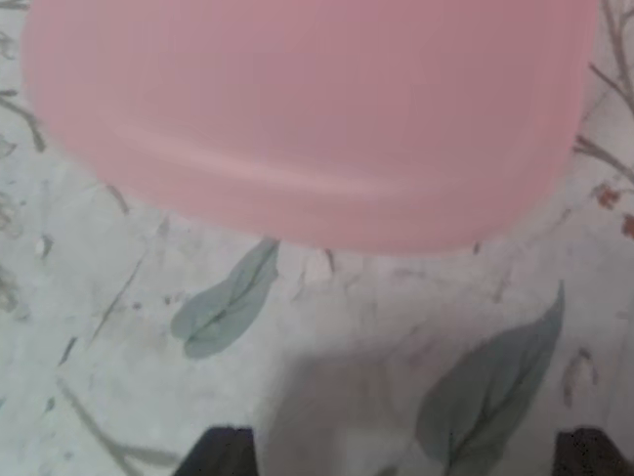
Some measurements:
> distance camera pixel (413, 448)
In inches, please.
4 in from the camera.
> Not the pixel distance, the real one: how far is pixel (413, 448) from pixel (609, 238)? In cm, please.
Somewhere around 5 cm.
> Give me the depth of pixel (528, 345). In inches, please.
About 4 in.
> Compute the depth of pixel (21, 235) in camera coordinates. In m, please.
Around 0.13 m.
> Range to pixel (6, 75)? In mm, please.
Roughly 138 mm from the viewpoint.
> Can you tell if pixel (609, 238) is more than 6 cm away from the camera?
Yes.
